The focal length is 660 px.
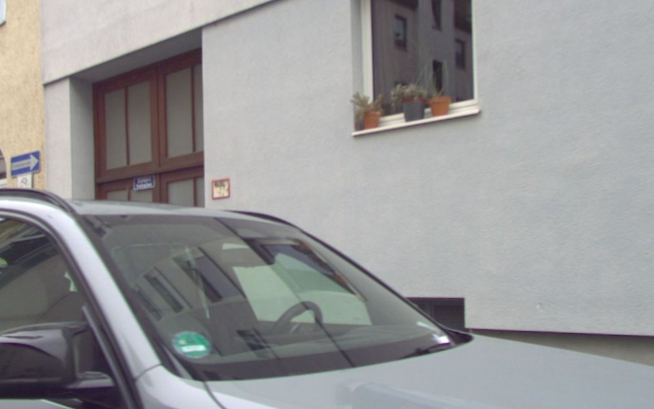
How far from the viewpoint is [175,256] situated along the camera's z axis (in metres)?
1.83

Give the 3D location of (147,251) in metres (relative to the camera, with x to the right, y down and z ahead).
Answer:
(-0.52, 0.12, 1.75)

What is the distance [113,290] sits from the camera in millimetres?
2646

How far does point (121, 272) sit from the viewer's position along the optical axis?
2618 mm

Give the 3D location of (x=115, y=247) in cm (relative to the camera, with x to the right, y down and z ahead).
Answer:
(-59, 11, 171)

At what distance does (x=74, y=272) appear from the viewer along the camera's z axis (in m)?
2.39

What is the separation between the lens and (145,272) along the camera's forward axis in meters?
2.74

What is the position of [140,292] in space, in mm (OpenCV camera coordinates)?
(-880, 391, 2871)

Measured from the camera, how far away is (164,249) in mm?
1830

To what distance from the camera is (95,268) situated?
2.49 m

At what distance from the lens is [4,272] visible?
2353 millimetres

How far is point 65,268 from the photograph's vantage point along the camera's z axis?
228 centimetres
